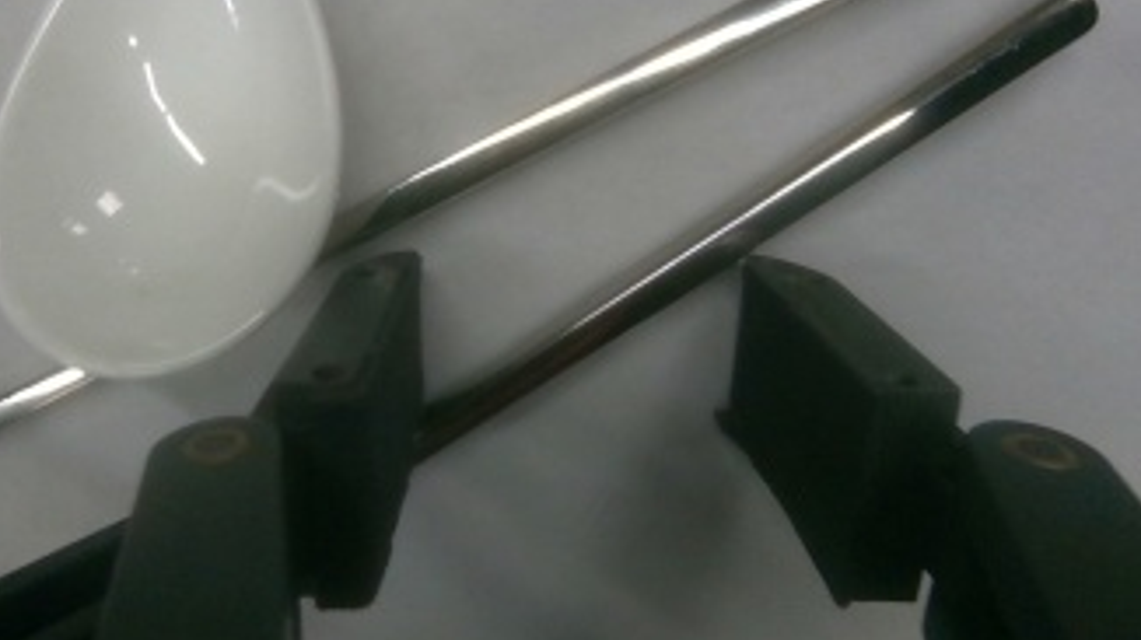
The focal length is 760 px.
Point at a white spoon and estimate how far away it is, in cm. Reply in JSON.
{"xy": [166, 134], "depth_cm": 10.8}
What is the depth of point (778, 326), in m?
0.082
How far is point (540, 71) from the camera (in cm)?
10.7
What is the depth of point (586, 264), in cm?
10.9
